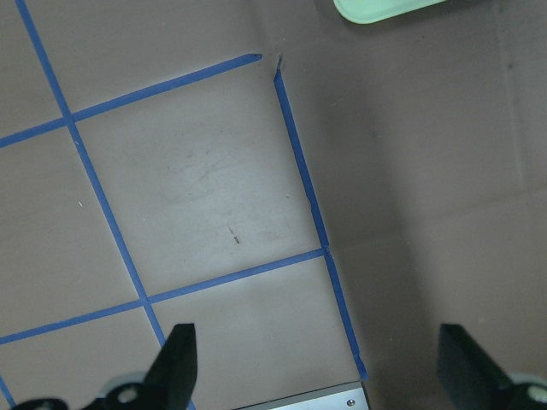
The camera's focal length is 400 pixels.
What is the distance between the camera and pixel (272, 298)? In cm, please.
Pixel (272, 298) sits about 51.1 centimeters away.
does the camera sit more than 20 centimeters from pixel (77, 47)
Yes.
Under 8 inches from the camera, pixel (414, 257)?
No.
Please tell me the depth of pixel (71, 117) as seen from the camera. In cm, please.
It's roughly 45.9 centimeters from the lens.
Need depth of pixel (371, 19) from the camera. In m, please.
I'd estimate 0.423 meters.
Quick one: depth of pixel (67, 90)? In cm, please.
Its depth is about 45.1 centimeters.
